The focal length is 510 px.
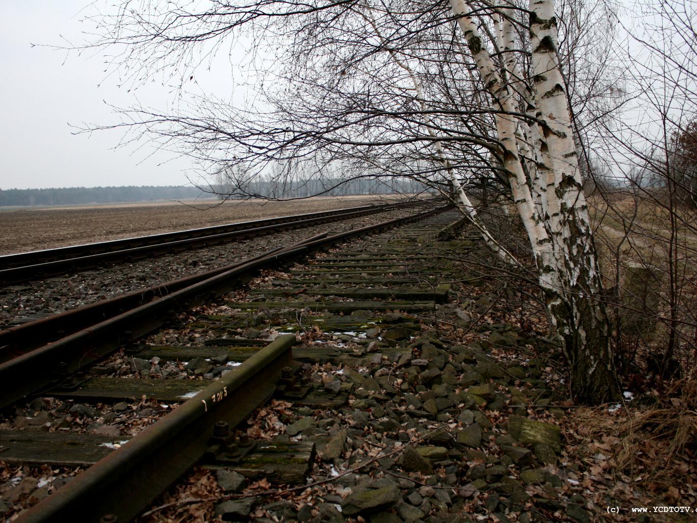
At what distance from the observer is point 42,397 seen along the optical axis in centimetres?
315

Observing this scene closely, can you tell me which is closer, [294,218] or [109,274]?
[109,274]

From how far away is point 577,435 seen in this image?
3179 mm

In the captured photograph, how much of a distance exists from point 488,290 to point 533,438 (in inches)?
145

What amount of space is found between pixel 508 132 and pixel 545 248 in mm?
1311

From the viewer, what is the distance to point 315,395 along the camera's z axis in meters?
3.29

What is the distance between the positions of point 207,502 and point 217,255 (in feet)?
25.5

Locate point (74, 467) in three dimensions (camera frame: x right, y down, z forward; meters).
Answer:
(-1.24, 0.93, 2.28)

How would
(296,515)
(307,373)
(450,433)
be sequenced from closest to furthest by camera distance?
(296,515) < (450,433) < (307,373)

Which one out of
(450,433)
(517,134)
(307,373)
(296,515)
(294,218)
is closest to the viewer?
(296,515)

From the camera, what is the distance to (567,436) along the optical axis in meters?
3.18

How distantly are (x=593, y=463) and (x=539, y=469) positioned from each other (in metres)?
0.43

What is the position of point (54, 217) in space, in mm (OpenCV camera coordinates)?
(-23683, -3568, 40567)

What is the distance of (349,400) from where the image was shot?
326 cm

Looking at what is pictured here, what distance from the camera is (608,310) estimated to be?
14.2 feet

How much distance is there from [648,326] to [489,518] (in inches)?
106

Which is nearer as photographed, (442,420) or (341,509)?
(341,509)

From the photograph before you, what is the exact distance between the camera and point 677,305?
3189 mm

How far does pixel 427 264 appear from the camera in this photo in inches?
300

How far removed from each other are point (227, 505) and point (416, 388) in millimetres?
1685

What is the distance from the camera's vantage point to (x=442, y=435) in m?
2.85

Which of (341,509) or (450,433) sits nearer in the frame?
(341,509)

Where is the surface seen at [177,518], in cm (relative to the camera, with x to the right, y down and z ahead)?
(-69, 104, 203)
